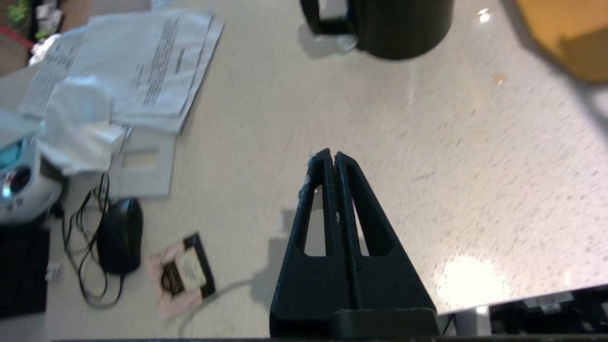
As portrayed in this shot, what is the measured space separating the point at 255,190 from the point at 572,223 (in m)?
0.378

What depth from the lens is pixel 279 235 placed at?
1.362 ft

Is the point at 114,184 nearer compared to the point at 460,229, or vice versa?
the point at 460,229

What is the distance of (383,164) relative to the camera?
39.5cm

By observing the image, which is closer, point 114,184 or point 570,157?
point 570,157

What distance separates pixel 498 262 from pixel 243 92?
0.415 meters

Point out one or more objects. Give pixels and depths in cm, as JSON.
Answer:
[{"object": "mouse", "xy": [121, 235], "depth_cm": 46.3}]

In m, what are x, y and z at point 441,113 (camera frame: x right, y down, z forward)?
(0.176, -0.077, 0.388)

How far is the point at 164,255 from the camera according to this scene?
45.7 centimetres

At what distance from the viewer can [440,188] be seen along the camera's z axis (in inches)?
14.47

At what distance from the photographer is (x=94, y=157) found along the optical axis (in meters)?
0.538

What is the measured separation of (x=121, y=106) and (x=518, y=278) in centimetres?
65.2

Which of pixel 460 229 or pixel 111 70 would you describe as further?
pixel 111 70

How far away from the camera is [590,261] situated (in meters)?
0.310

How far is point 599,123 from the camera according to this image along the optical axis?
335 mm

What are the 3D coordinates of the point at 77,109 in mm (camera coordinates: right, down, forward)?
(-424, -120, 568)

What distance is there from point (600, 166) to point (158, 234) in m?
0.577

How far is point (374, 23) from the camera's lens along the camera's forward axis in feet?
1.211
